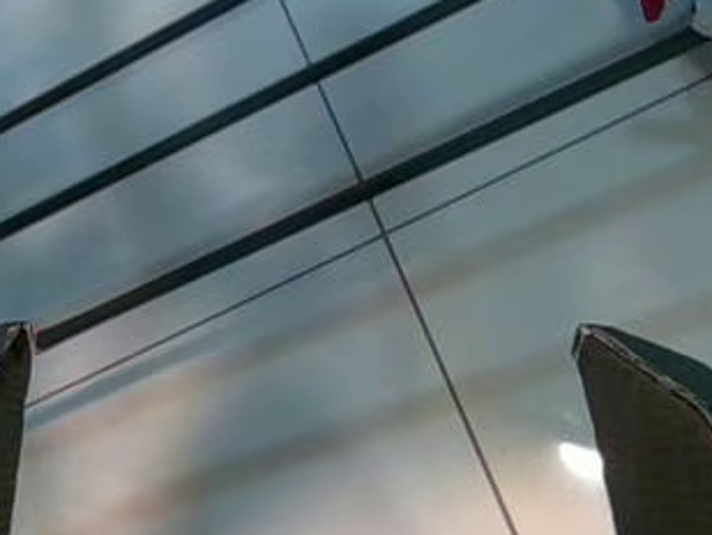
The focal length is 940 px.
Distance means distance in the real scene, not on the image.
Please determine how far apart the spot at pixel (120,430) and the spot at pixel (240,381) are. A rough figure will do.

About 12 centimetres.

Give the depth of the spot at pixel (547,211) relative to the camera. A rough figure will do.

About 74 centimetres.

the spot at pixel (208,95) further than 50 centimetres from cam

Yes.

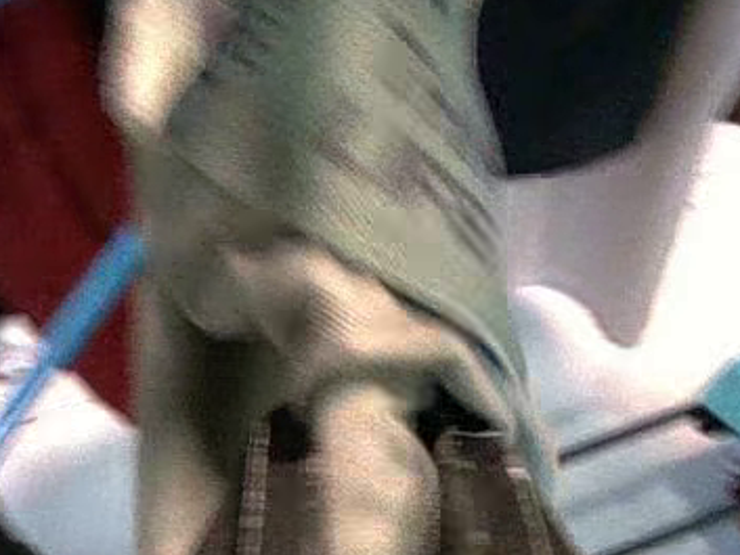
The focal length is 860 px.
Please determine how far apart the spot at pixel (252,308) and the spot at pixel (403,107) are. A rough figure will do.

About 3 centimetres.

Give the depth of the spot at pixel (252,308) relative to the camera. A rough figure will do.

About 10 centimetres.

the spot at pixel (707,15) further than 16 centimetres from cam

Yes.

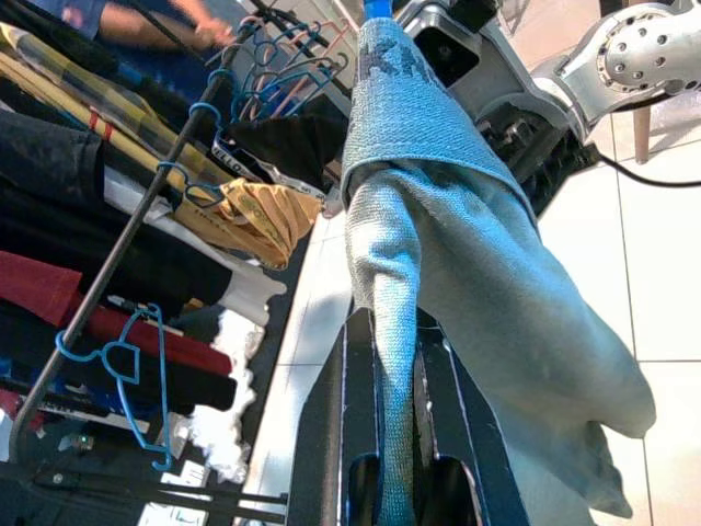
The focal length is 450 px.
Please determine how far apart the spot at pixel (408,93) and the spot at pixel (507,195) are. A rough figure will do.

About 4 centimetres.

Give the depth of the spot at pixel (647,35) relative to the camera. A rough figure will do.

About 28 centimetres.

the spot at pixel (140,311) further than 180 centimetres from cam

No.

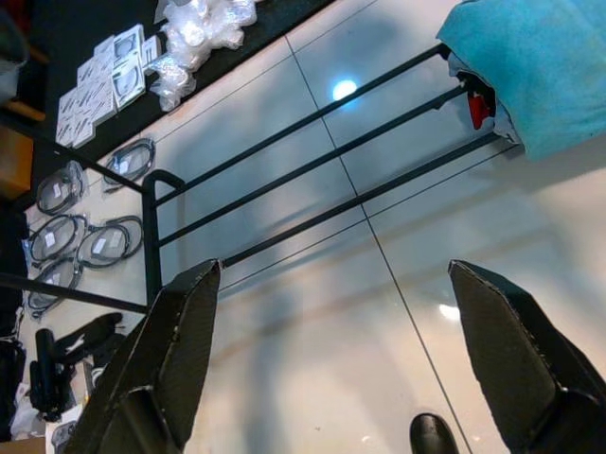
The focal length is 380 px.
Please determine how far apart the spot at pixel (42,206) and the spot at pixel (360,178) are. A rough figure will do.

About 98 centimetres.

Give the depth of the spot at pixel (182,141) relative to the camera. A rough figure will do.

About 101 centimetres.

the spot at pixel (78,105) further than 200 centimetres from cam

No.

